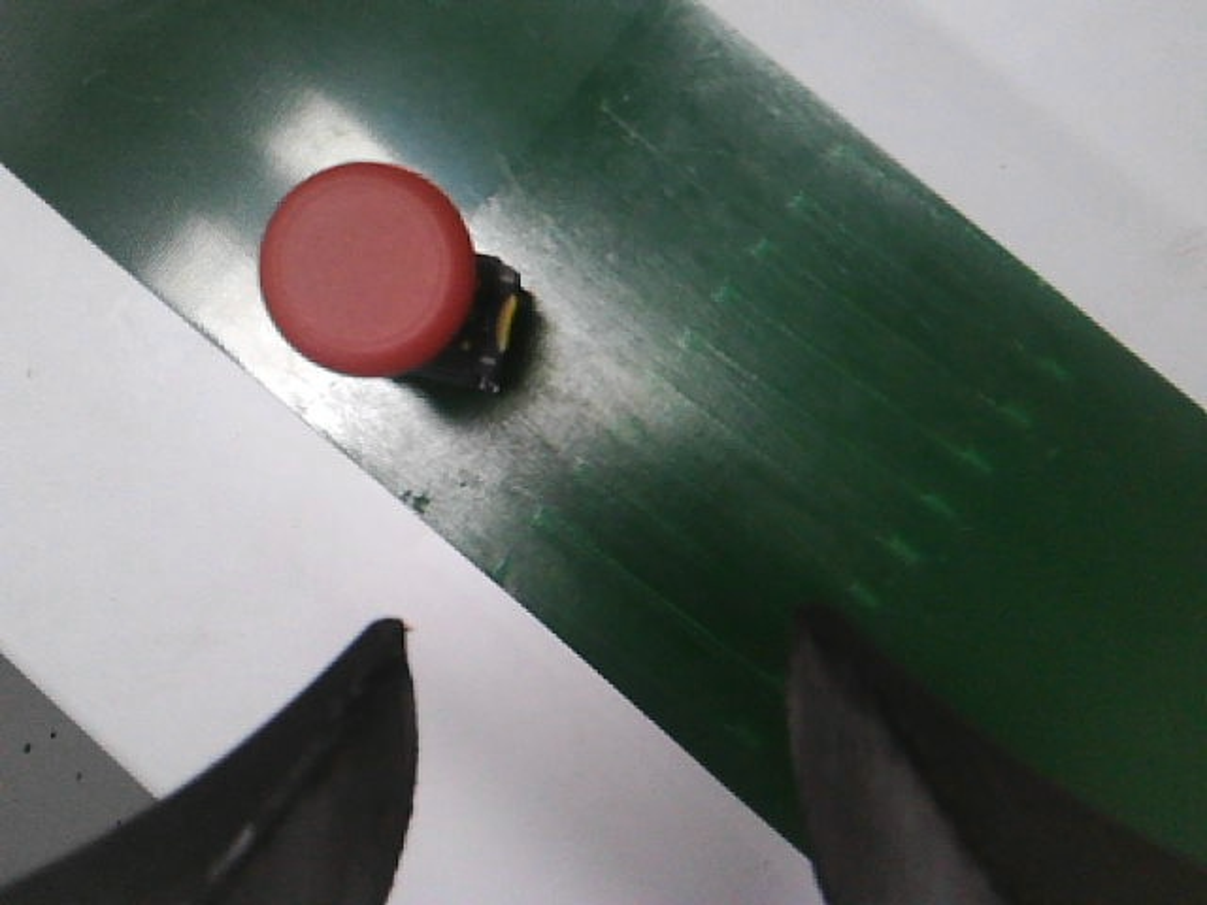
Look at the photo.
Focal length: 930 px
At a 20 mm opening, is the red cap at (366,249) too wide for the gripper fingers?
A: Yes
B: No
A
which direction does the red cap at (366,249) need to be dragged to reach the long green conveyor belt at (798,391), right or left?
A: right
B: left
A
relative to the long green conveyor belt at (798,391), is the red cap at (366,249) down or up in the photo
A: down
B: up
B
